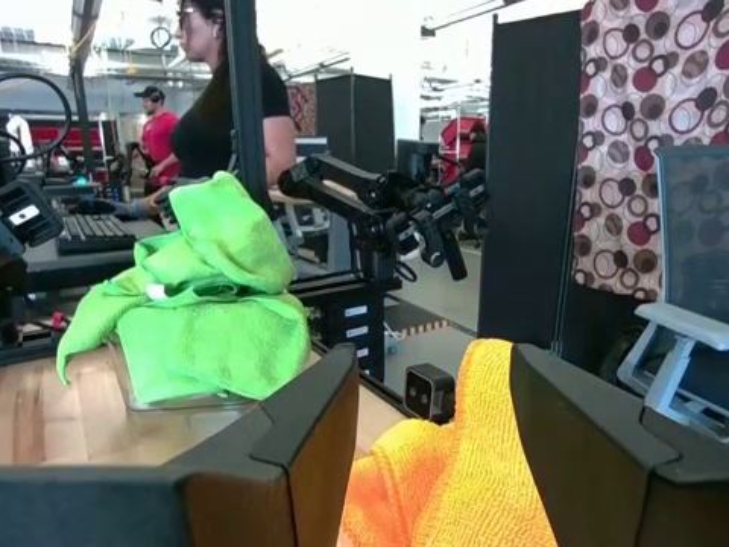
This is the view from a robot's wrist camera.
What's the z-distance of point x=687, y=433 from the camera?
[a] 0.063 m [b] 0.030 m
a
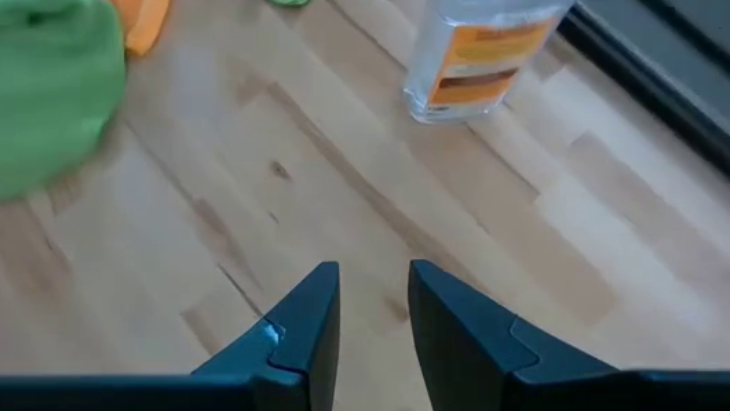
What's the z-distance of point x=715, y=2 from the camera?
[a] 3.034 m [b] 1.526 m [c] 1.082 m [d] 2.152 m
b
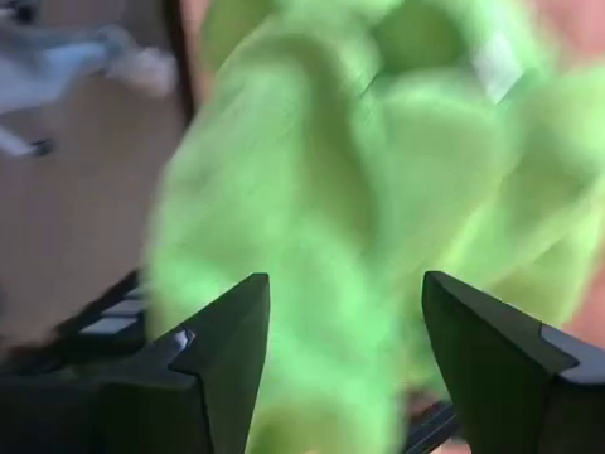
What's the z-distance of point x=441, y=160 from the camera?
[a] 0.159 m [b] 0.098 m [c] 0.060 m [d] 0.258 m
a
